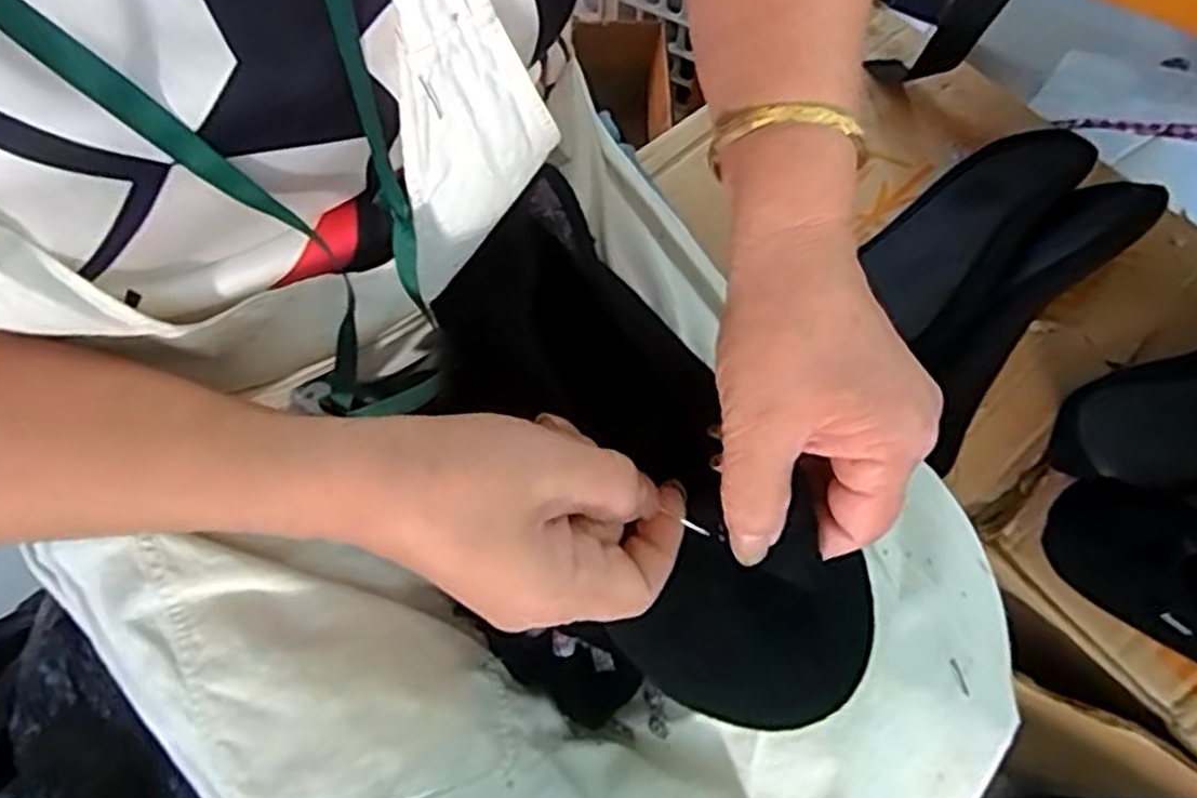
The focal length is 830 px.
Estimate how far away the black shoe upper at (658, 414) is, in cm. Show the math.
Opposite edges: (464, 264), (829, 717)
Real size: about 22.9 cm
Apparent size = sqrt((829 - 464)^2 + (717 - 264)^2) = 582 px
Depth = focal length * real size / apparent size = 830 * 22.9 / 582 = 32.7 cm
